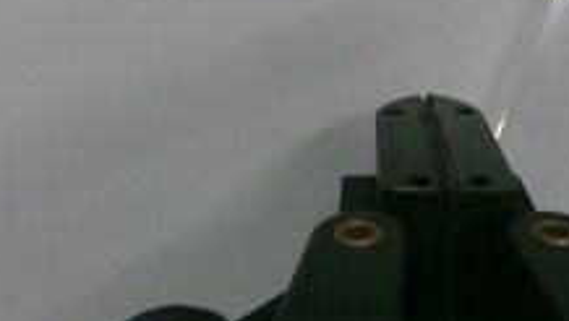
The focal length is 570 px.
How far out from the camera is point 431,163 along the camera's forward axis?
0.273ft

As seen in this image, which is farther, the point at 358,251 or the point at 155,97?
the point at 155,97

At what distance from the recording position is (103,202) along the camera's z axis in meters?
0.109

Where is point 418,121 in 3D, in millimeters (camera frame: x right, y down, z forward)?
(23, -7, 96)

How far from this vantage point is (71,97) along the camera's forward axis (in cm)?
11.6

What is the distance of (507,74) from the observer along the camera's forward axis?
113 mm

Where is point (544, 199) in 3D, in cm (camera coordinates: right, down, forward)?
(5.1, 0.8, 10.4)

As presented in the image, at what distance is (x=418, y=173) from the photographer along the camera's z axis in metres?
0.081

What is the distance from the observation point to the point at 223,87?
115mm

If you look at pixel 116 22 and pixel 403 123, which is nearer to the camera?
pixel 403 123

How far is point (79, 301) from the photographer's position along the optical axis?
0.340 feet

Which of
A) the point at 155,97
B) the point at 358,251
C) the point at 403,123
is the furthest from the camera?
the point at 155,97

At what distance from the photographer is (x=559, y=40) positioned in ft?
0.378

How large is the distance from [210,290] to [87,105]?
43mm

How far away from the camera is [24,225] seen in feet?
0.356

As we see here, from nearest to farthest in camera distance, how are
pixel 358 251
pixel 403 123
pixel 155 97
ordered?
pixel 358 251
pixel 403 123
pixel 155 97

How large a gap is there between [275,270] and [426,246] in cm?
3.4

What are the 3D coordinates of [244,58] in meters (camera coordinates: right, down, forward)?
(-0.008, -0.020, 0.117)

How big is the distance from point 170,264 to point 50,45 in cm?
5.0

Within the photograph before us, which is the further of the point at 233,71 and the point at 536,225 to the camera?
the point at 233,71

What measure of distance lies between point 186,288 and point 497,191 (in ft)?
0.187
